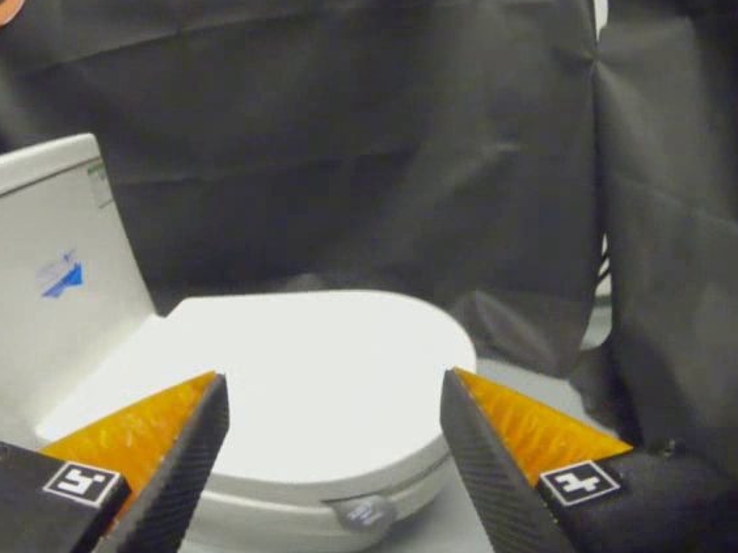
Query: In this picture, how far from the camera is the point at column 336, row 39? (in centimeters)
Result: 74.9
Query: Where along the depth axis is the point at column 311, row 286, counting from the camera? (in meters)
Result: 1.114
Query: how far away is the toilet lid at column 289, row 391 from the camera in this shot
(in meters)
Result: 0.414
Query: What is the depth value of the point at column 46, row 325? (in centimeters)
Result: 40.6
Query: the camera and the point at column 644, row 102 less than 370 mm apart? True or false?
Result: false
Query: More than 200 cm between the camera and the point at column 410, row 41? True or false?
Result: false
